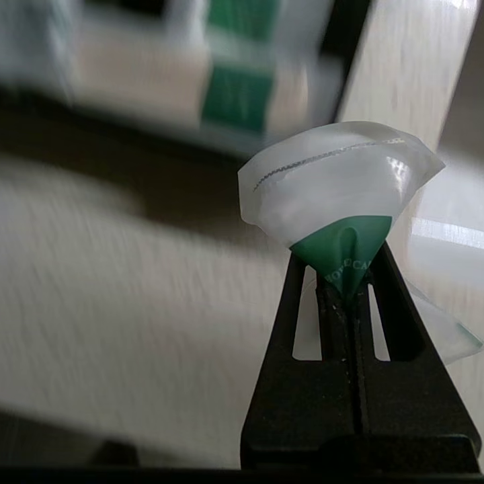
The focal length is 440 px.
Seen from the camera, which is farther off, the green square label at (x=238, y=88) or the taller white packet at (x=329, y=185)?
green square label
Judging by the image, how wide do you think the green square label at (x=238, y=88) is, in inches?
1.0
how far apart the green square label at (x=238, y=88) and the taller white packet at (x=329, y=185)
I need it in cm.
8.2
